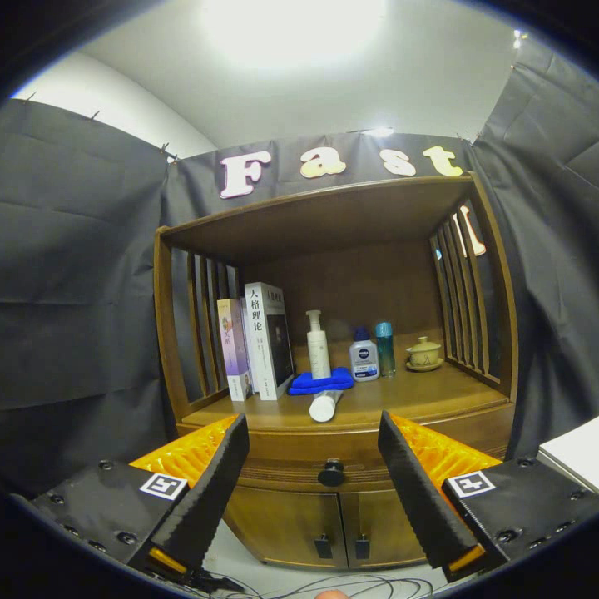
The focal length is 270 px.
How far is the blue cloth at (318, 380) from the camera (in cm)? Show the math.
True size ≈ 12.5 cm
Opposite edges: (290, 385), (351, 376)
Apparent size = √((351 - 290)² + (385 - 376)²) = 62 px
Depth = focal length × true size / apparent size = 270 × 12.5 / 62 = 54.4 cm
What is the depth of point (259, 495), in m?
0.343
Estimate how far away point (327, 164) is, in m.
1.240
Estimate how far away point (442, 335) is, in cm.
64.2
